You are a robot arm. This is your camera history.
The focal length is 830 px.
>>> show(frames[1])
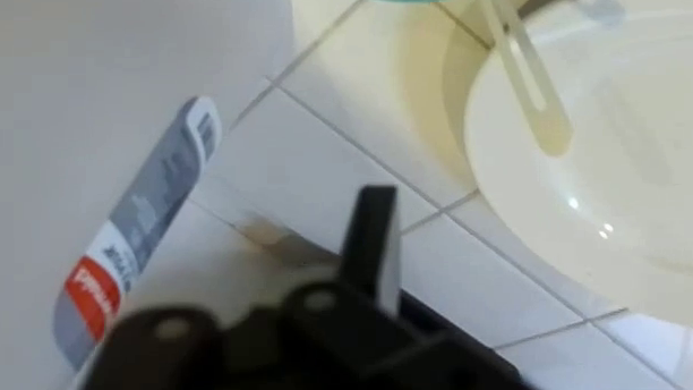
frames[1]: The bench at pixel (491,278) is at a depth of 48 centimetres.
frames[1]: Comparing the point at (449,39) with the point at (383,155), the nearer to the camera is the point at (449,39).
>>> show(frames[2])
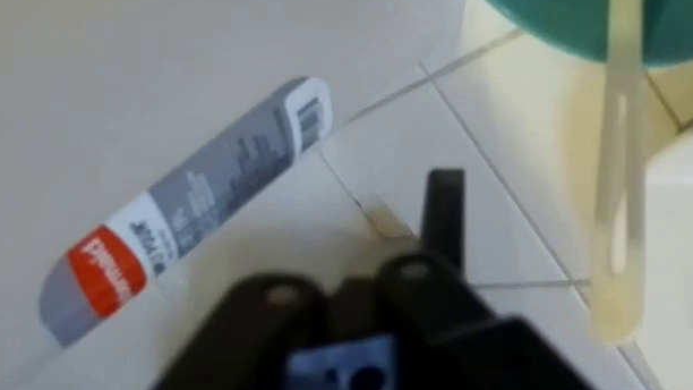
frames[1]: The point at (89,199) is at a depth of 29 centimetres.
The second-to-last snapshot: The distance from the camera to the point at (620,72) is 30 centimetres.
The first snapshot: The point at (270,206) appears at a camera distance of 52 centimetres.
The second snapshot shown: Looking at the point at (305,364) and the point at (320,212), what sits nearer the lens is the point at (305,364).
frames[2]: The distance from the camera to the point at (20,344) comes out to 23 centimetres.
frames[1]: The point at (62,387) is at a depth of 29 centimetres.
